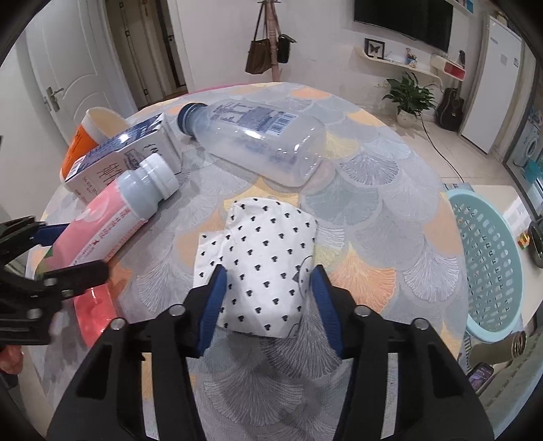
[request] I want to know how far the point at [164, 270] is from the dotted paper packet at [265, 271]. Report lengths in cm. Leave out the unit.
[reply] 7.6
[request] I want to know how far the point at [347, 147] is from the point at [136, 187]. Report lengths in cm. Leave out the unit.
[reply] 18.9
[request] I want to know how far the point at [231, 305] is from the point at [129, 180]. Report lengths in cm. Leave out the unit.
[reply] 12.0
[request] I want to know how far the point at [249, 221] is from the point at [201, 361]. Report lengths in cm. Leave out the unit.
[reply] 9.7
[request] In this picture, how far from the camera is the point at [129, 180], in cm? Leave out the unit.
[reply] 13.3
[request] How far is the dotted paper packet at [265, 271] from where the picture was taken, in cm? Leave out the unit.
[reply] 12.0
